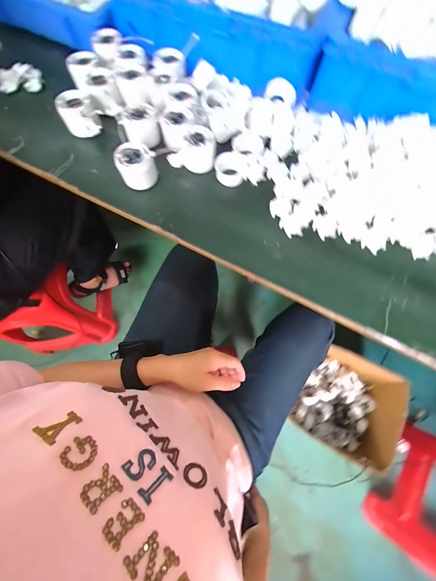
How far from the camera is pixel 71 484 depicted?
16.4 cm

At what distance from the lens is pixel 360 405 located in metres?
0.886

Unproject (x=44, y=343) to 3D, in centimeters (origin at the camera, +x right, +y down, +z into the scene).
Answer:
(-63.7, 19.5, 87.7)

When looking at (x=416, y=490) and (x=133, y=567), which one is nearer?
(x=133, y=567)

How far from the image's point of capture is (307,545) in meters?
0.837

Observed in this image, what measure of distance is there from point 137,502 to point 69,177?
1.677 feet

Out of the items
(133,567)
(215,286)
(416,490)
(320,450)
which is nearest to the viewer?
(133,567)

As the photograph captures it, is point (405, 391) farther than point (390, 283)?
Yes

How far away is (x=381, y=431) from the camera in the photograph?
30.70 inches

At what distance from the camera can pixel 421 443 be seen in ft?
2.932

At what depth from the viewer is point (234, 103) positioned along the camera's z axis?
18.10 inches

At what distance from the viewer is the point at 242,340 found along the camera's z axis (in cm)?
103.6

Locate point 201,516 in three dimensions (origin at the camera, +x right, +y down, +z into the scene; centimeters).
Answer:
(-1.3, 17.3, 18.3)

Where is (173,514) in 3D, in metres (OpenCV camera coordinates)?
(-0.033, 0.164, 0.175)

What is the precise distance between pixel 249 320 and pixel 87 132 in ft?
2.913

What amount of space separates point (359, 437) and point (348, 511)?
0.904 feet

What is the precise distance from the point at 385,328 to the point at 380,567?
1013mm

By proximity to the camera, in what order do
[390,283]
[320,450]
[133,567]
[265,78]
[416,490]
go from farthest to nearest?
[320,450] > [416,490] > [265,78] > [390,283] > [133,567]

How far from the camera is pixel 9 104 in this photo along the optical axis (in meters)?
0.510

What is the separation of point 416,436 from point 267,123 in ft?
3.979

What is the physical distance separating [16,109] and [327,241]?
70.0cm

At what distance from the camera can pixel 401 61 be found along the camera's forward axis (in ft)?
1.226

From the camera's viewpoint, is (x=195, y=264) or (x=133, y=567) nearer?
(x=133, y=567)
